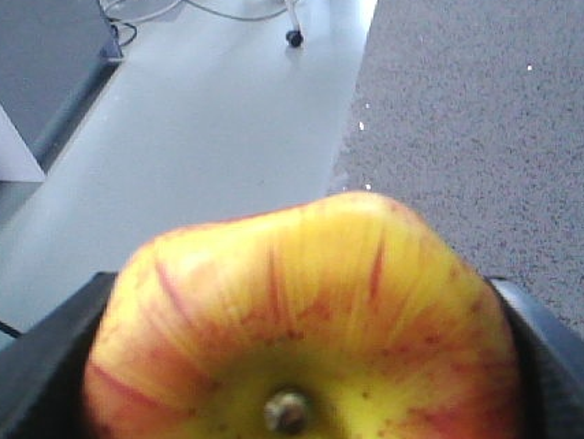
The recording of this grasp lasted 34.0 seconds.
Operator: Looking at this photo, what's the depth of pixel <275, 110>? Reply in plain English.
Robot: The camera is 211 cm from pixel <275, 110>.
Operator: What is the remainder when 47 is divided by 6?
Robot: Five
Operator: Order the apple @ <300, 375> and the speckled grey countertop @ <554, 54> by distance to the camera: which is closest? Reply in plain English.
Robot: Should be the apple.
Operator: In this image, is pixel <93, 234> over 100 cm away from the camera?
Robot: Yes.
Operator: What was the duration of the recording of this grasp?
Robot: 34.0 seconds
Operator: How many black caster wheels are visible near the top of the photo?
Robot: There is one black caster wheel visible.
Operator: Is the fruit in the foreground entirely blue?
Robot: No, it is yellow with red streaks.
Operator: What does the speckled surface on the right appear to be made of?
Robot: It appears to be made of stone or a stone-like laminate.
Operator: Say the depth of pixel <186, 37>. Reply in plain English.
Robot: 252 cm, roughly.
